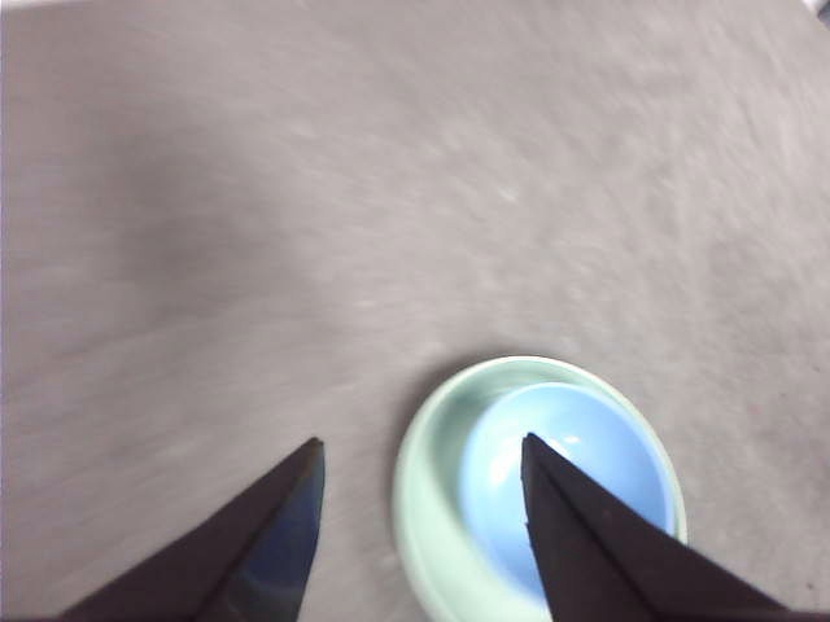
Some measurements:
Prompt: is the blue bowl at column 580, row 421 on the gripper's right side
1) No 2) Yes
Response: 2

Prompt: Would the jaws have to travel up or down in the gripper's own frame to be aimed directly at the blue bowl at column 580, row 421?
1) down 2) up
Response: 1

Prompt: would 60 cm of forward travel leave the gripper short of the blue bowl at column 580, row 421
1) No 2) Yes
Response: 1

